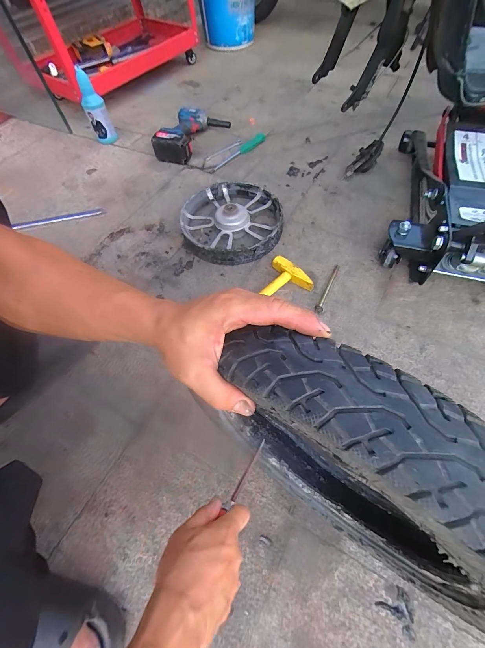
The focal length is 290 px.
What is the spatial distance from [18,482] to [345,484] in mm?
373

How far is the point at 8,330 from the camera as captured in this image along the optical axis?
507mm

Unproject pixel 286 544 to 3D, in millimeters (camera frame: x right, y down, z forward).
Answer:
(66, 319, 429)

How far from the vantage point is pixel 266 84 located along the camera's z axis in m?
1.093

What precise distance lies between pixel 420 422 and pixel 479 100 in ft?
2.449

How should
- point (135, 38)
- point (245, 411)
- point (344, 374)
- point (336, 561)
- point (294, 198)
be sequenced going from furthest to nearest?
point (135, 38) → point (294, 198) → point (336, 561) → point (245, 411) → point (344, 374)

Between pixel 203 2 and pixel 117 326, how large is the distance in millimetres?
1734

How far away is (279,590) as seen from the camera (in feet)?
1.339

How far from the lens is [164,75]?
1.210 m

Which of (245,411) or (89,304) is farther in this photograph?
(89,304)

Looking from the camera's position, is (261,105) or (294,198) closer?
(294,198)

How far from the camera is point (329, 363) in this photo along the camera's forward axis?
0.179 metres

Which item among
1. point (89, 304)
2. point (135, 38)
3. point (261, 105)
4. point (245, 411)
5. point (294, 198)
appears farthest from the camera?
point (135, 38)

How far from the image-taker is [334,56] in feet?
2.038

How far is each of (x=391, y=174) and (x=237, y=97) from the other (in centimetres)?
72.5

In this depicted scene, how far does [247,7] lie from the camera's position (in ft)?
3.862

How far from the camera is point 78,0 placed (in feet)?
3.894

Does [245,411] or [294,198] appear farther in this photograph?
[294,198]

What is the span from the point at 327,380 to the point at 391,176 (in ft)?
2.891

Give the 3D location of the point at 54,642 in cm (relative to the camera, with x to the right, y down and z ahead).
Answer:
(-21.9, 36.9, 36.1)

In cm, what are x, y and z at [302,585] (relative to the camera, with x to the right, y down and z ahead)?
(8.3, 35.7, 40.7)

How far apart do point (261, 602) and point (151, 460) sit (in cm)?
24.9

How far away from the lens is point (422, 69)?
0.988 metres
